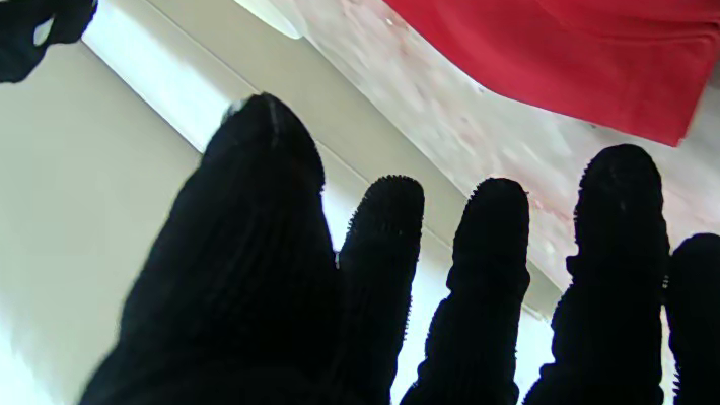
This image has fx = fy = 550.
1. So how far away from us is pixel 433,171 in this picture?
48.6 centimeters.
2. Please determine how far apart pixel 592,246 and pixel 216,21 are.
55.1 centimeters.
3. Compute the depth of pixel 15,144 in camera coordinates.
53.6 centimeters.
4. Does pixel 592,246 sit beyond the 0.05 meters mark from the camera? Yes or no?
Yes.
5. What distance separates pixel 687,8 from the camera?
14.2 centimeters.
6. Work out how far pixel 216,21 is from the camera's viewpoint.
58.3 centimeters.
